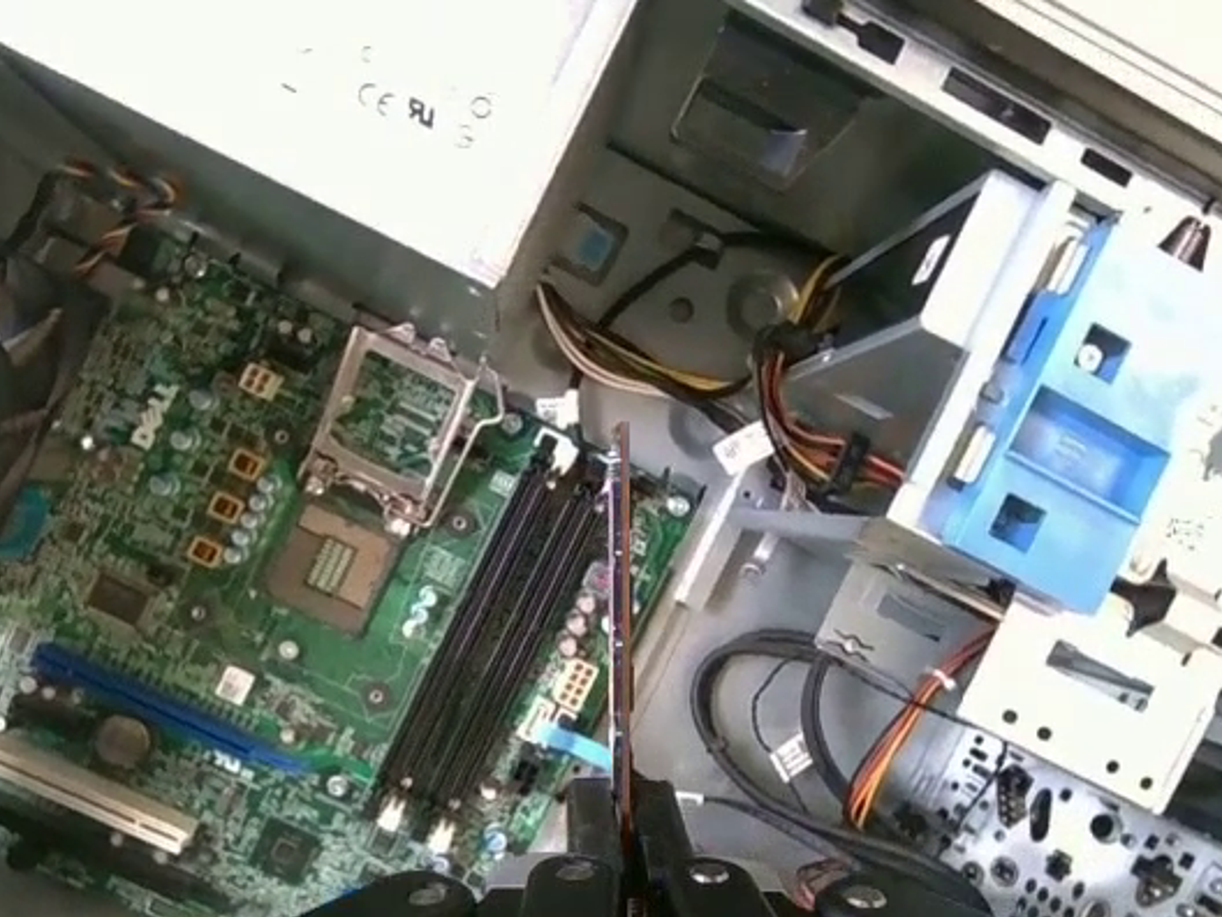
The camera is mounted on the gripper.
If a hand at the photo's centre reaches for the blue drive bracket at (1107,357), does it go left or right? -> Right
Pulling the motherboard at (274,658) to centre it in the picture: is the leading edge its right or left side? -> Right
